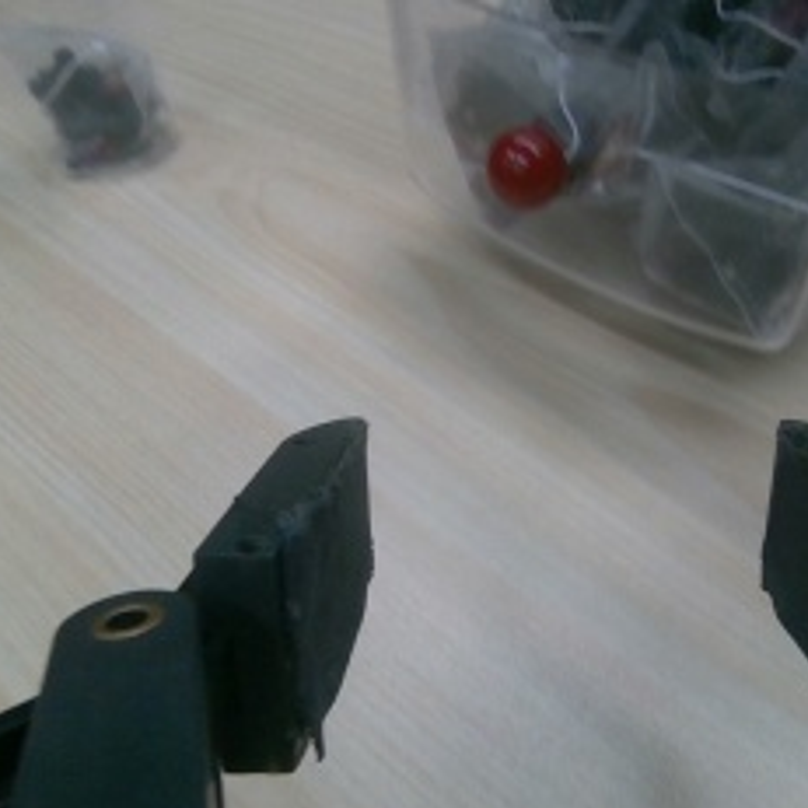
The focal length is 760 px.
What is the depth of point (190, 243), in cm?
24.5
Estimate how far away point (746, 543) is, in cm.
16.8
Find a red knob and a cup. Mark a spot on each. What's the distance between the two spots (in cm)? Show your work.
Red knob: at (529, 166), depth ≈ 15.8 cm
Cup: at (89, 96), depth ≈ 24.7 cm
Difference in the image plane ≈ 15.0 cm
Depth difference = 24.7 − 15.8 = 8.9 cm
Total distance = √(difference in the image plane² + depth difference²) = √(15.0² + 8.9²) = 17.4 cm
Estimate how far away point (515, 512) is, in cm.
17.5
